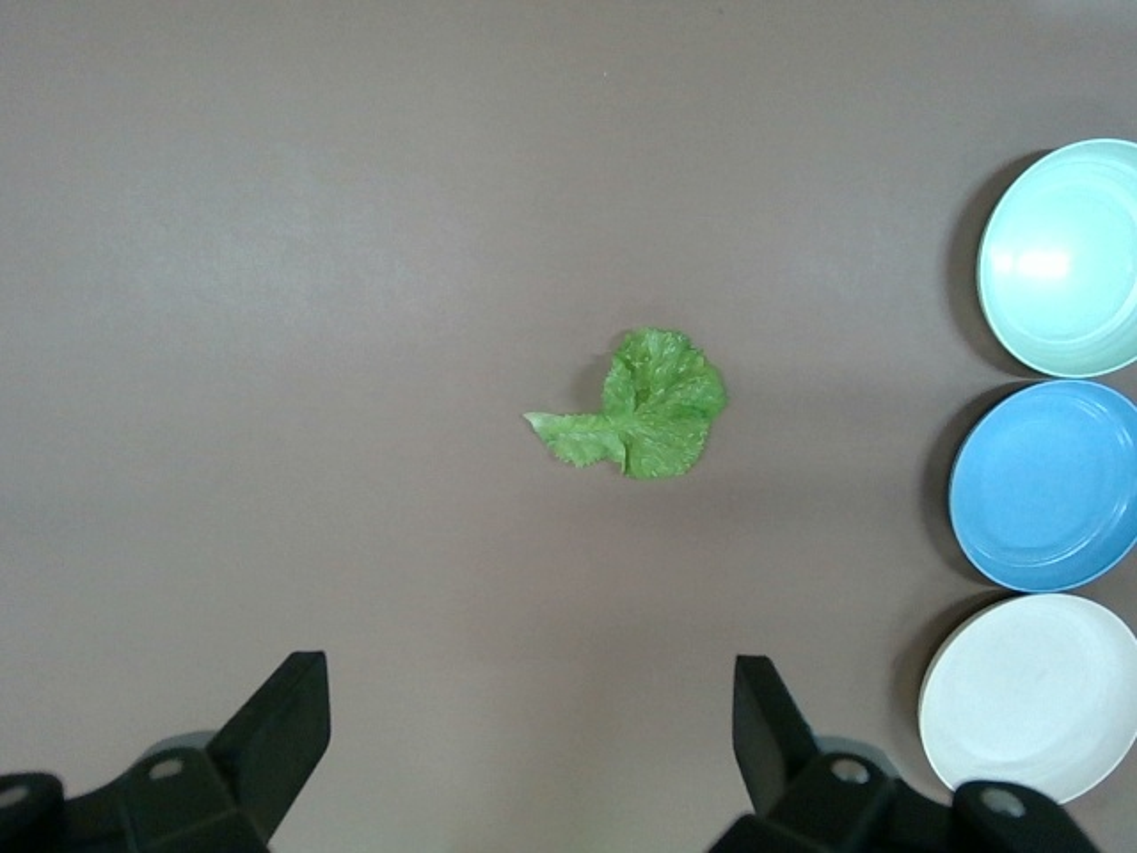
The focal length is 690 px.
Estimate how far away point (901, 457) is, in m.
0.626
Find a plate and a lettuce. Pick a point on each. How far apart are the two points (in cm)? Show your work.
Plate: pixel (1059, 239), depth ≈ 59.4 cm
Lettuce: pixel (665, 395), depth ≈ 58.7 cm
Offset in the image plane ≈ 37.1 cm
Depth offset = 59.4 - 58.7 = 0.7 cm
Total distance = √(offset in the image plane² + depth offset²) = √(37.1² + 0.7²) = 37.1 cm
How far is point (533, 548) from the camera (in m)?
0.615
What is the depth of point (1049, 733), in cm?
67.7
